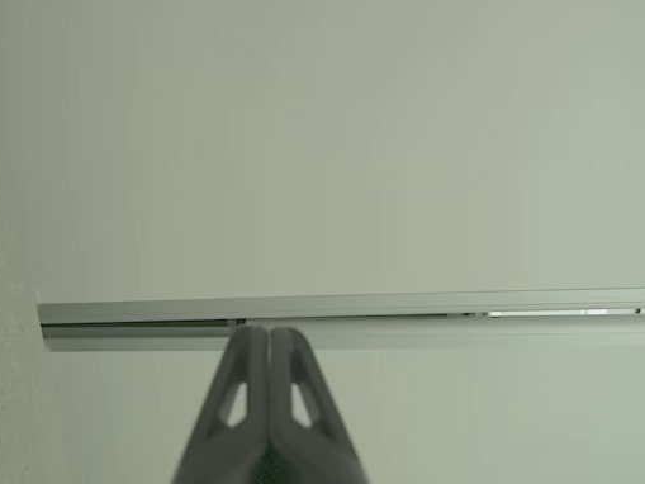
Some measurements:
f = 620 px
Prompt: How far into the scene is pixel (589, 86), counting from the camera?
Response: 670 millimeters, roughly.

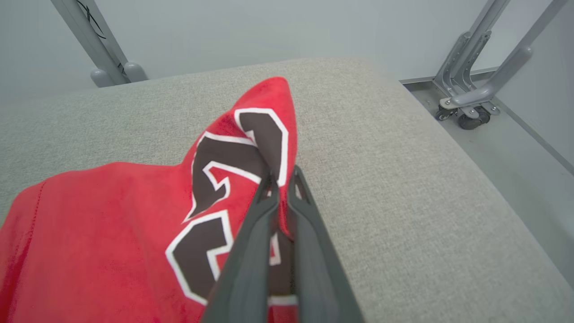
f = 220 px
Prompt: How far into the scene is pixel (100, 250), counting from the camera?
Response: 139 millimeters, roughly.

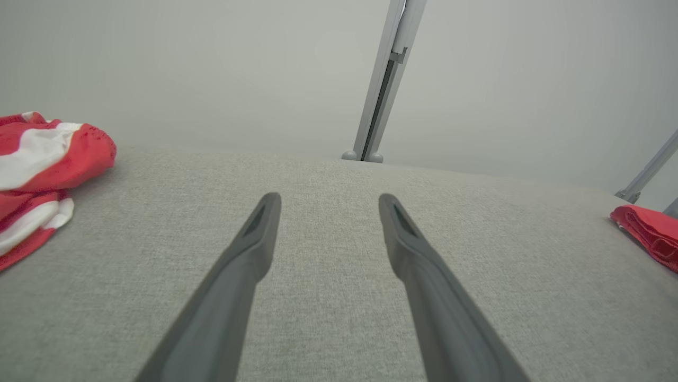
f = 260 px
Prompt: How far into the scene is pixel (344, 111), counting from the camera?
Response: 619 millimeters, roughly.

